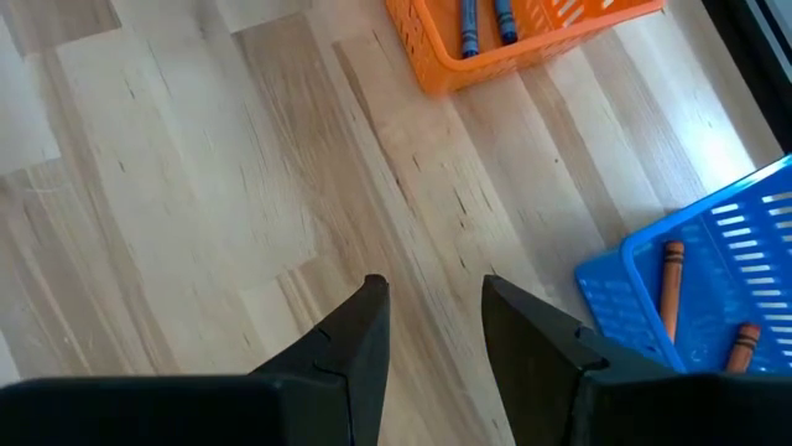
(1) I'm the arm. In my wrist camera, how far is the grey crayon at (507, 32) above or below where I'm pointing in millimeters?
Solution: In the end effector frame, the vertical misalignment between the approach axis and the grey crayon at (507, 32) is 76 millimetres up.
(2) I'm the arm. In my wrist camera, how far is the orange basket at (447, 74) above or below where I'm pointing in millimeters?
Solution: In the end effector frame, the vertical misalignment between the approach axis and the orange basket at (447, 74) is 55 millimetres up.
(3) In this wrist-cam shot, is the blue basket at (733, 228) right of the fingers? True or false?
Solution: True
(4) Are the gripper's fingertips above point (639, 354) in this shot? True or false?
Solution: True.
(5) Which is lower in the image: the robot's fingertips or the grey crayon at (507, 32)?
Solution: The robot's fingertips are lower in the image.
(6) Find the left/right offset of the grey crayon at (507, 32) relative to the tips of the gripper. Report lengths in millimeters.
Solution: The left-right offset of the grey crayon at (507, 32) with respect to the end effector is 45 millimetres to the right.
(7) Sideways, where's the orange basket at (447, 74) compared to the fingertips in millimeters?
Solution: The side offset from the fingertips to the orange basket at (447, 74) works out to 7 millimetres to the right.
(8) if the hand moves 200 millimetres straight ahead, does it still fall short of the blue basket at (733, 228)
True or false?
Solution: False
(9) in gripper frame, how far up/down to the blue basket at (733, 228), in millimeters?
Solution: The TCP, moving up or down in the tool frame to center on the blue basket at (733, 228), needs to go 23 millimetres down.
